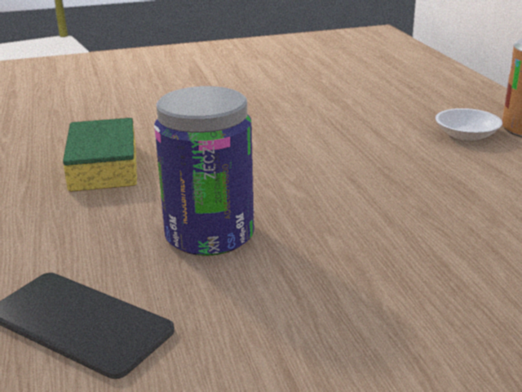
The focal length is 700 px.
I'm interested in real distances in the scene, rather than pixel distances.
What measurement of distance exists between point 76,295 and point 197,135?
0.163 metres

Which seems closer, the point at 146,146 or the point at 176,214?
the point at 176,214

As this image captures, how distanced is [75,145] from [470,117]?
1.603ft

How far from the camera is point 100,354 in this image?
0.501 m

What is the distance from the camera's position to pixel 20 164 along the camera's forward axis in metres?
0.811

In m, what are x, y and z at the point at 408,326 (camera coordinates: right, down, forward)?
(0.113, 0.100, 0.536)

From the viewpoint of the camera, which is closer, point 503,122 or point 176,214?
point 176,214

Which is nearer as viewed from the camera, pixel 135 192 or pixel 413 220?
pixel 413 220

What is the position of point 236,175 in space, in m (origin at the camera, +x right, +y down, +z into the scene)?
(-0.021, -0.017, 0.599)

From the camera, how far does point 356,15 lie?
4585 millimetres

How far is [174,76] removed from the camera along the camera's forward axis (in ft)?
3.595

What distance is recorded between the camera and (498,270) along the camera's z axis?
0.600 m

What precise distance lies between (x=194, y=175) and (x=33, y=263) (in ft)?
0.559

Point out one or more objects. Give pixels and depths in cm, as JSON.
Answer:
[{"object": "phone", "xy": [84, 324], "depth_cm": 53.1}, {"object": "bowl", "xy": [468, 123], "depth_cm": 88.5}]

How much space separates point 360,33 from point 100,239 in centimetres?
81.2

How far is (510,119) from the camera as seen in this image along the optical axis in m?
0.858

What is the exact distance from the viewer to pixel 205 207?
600 millimetres

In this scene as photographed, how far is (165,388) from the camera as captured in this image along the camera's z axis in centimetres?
48.0
